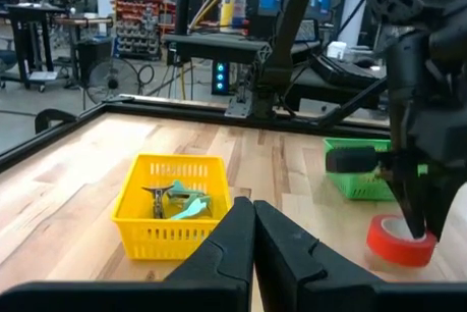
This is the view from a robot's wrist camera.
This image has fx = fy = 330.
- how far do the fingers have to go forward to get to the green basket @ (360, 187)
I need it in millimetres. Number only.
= 343
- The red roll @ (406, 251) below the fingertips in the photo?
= yes
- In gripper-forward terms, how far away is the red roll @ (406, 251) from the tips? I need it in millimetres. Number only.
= 194
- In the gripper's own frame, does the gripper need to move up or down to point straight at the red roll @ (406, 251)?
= down
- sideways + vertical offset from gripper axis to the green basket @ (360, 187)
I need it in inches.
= right 7.5, then down 6.0
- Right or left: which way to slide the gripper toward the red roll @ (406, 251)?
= right
